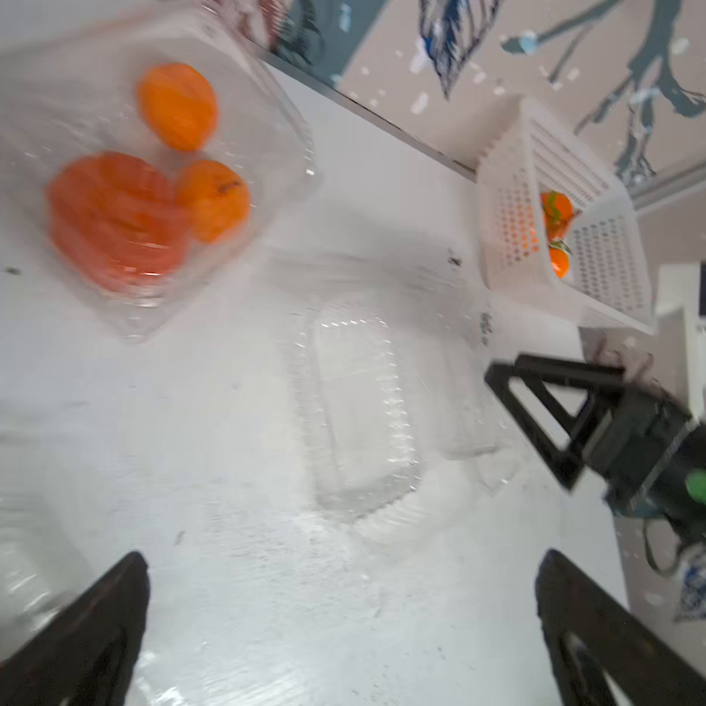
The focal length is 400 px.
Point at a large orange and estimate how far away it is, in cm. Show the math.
Position in the image: (117, 219)
Edges: (73, 265), (163, 175)
Size in pixels = √((163 - 73)² + (265 - 175)²) = 127 px
Actual size ≈ 7.4 cm
Depth = focal length · actual size / size in pixels = 400 · 7.4 / 127 = 23.3 cm
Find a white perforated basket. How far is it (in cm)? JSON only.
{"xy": [533, 172], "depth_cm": 48.5}
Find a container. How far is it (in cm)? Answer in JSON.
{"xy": [31, 109], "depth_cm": 27.5}
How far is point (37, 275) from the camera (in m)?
0.26
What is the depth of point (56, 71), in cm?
29.0
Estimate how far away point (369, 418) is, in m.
0.39
